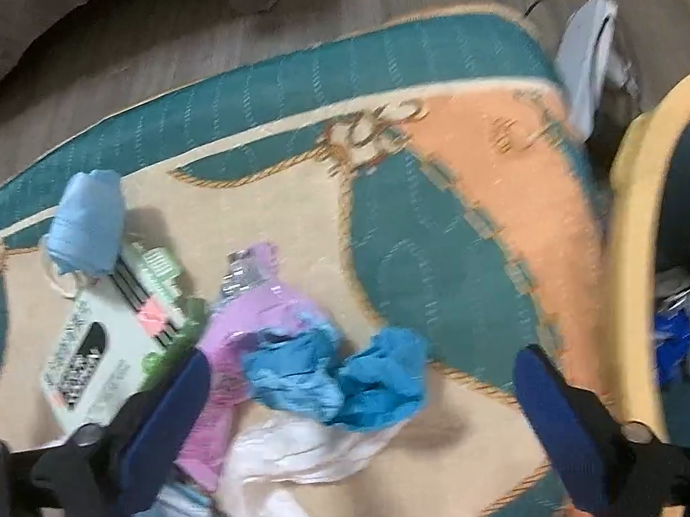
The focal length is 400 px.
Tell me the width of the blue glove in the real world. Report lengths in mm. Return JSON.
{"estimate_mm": 30}
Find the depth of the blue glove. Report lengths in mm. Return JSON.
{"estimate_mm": 128}
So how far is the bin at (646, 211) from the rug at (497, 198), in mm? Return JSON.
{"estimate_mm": 66}
